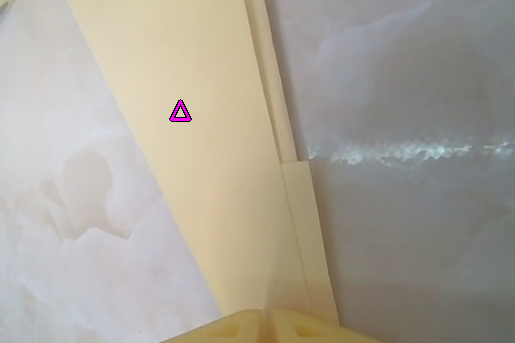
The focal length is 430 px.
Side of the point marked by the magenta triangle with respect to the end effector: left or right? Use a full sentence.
The point marked by the magenta triangle lies to the gripper's left.

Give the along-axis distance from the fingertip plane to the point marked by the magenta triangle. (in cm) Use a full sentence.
The gripper's remaining advance to be level with the point marked by the magenta triangle is 2.9 cm.

